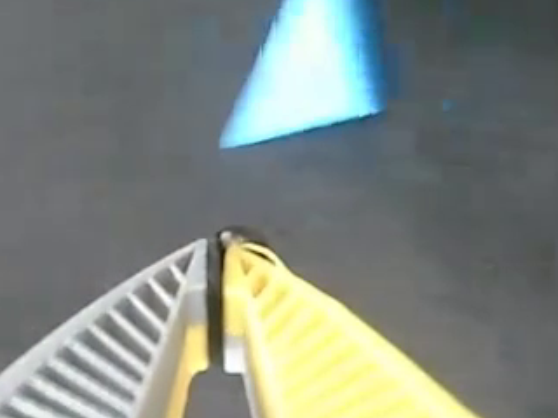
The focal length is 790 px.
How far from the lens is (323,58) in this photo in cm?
17.3

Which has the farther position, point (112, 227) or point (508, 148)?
point (112, 227)

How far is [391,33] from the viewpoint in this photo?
16.6 cm

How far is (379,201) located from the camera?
0.18m

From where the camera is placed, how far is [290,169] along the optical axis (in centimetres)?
18.6

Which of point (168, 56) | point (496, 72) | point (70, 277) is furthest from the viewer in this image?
point (70, 277)

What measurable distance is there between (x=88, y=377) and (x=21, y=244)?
0.484 ft

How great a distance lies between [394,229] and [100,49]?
3.48 inches

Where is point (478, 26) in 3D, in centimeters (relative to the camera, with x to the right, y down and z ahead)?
(4.0, -3.6, 15.7)

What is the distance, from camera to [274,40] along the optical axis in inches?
6.99

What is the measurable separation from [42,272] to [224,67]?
91 millimetres

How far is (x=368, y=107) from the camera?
172 mm

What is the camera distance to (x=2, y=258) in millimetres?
241

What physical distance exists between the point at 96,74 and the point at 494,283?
0.364 ft

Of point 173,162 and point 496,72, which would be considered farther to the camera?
point 173,162

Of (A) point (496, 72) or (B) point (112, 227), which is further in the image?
(B) point (112, 227)

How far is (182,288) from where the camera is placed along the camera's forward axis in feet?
0.38

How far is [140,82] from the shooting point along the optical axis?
198 millimetres

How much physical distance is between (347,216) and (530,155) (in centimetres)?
4.3

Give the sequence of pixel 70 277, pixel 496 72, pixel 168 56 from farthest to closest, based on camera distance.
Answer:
pixel 70 277, pixel 168 56, pixel 496 72

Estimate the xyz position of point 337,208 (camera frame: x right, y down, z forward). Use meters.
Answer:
(0.013, 0.000, 0.184)

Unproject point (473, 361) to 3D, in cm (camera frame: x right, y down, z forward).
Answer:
(4.3, 3.4, 18.1)
